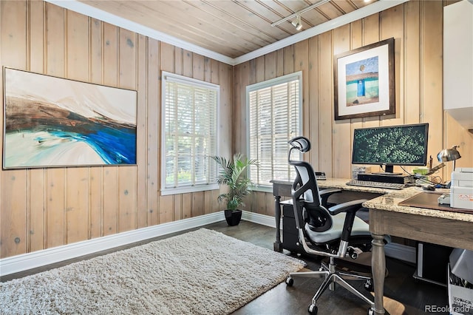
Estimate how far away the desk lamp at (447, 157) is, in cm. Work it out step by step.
Edges: (456, 145), (444, 164)
True span ~ 16.3 cm
Apparent span = sqrt((456 - 444)**2 + (164 - 145)**2) = 22 px
Focal length ~ 250 px
Distance = focal length * true span / apparent span = 250 * 16.3 / 22 = 185.2 cm
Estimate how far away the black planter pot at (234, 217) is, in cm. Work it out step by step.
Edges: (224, 215), (241, 215)
True span ~ 26.9 cm
Apparent span = 241 - 224 = 17 px
Distance = focal length * true span / apparent span = 250 * 26.9 / 17 = 395.6 cm
